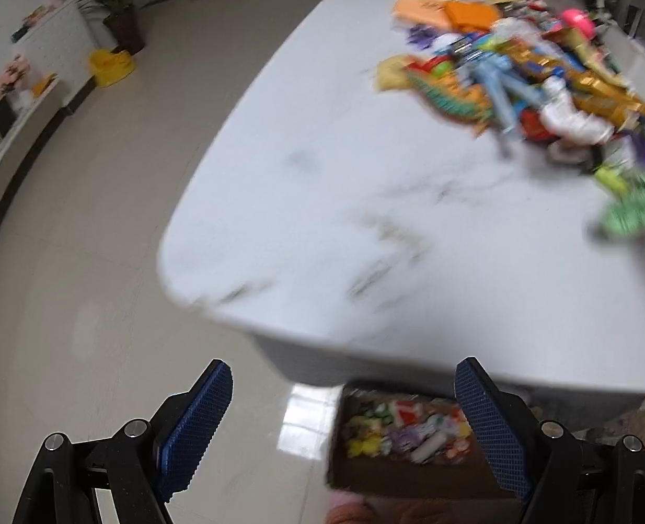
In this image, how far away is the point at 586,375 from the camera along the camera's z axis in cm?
17.4

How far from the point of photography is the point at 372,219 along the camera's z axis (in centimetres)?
23.9

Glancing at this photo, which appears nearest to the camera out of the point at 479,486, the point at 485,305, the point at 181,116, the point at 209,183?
the point at 485,305

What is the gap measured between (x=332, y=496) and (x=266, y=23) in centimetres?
259.8

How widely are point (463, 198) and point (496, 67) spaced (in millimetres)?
138

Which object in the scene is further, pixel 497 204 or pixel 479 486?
pixel 479 486

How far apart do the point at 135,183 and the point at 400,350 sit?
142.5 centimetres

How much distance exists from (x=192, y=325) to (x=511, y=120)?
0.977 metres

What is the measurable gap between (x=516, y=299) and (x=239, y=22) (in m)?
2.588

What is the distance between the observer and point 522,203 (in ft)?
0.777

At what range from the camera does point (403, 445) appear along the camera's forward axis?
2.350ft

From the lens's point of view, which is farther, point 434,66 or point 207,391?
point 434,66

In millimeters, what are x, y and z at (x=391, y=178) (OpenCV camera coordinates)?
(56, -69, 253)

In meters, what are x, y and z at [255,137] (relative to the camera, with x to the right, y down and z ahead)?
(-0.064, -0.118, 0.285)

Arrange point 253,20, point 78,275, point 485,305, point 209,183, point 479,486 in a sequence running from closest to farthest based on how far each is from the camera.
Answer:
point 485,305 < point 209,183 < point 479,486 < point 78,275 < point 253,20

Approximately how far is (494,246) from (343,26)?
0.379m

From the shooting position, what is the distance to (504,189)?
24.4 cm

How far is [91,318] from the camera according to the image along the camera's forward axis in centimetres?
98.5

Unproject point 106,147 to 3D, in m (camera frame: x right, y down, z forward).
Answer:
(-1.181, -0.636, 1.387)

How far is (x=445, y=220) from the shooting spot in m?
0.234

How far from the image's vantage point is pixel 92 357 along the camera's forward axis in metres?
0.923

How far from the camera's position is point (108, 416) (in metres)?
0.834

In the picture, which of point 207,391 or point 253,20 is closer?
point 207,391
